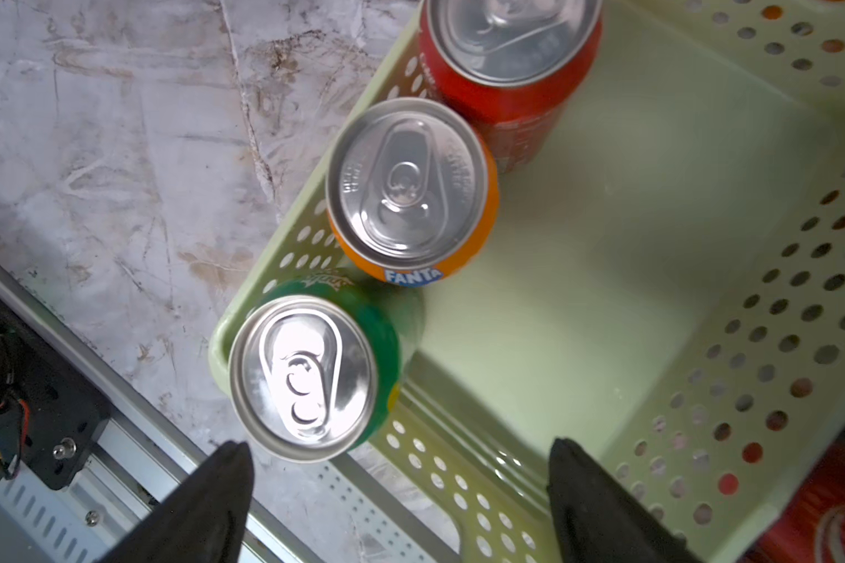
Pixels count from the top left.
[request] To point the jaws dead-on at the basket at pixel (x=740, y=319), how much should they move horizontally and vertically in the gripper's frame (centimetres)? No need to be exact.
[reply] 17 right / 3 down
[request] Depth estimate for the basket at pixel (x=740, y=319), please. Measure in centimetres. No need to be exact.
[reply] 19
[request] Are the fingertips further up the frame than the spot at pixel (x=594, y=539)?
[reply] yes
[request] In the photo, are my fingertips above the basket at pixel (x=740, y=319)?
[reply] no
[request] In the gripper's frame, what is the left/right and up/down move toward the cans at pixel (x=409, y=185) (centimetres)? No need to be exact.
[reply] 0 right / 5 up
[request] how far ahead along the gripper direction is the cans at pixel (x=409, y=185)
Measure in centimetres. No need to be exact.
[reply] 6
